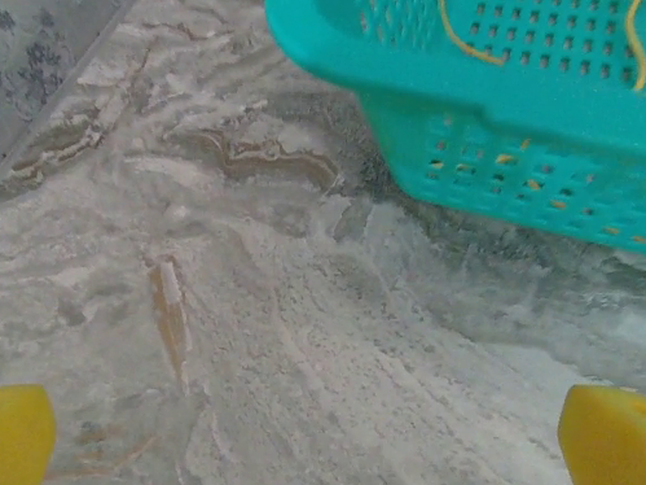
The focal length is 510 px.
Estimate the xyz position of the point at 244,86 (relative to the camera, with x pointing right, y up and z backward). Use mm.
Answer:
(-41, 81, -258)

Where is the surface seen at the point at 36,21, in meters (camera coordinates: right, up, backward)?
(-0.181, 0.140, -0.305)

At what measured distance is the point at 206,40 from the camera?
0.277 m

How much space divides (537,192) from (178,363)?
0.143 meters

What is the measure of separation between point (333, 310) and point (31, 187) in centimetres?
16.0

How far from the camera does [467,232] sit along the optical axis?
8.29 inches

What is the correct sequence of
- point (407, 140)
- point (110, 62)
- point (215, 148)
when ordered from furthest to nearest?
point (110, 62)
point (215, 148)
point (407, 140)

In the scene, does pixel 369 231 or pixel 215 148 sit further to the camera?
pixel 215 148

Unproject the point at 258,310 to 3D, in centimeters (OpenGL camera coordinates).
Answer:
(-2.6, -2.7, -20.1)

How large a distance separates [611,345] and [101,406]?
0.615 feet

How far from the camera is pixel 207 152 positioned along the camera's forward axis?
0.786ft

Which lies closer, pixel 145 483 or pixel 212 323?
pixel 145 483

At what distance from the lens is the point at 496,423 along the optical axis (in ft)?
0.580

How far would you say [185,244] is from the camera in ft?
0.713

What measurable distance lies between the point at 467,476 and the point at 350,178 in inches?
4.89

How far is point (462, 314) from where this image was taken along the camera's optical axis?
0.640 ft

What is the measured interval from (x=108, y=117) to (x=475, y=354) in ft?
0.684

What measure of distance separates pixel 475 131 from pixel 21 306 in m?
0.192

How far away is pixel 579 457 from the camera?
0.302 feet

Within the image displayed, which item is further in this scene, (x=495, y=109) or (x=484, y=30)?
(x=484, y=30)

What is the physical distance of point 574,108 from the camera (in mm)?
105

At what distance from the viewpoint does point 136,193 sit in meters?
0.232

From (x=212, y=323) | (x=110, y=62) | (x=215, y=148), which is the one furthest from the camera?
(x=110, y=62)
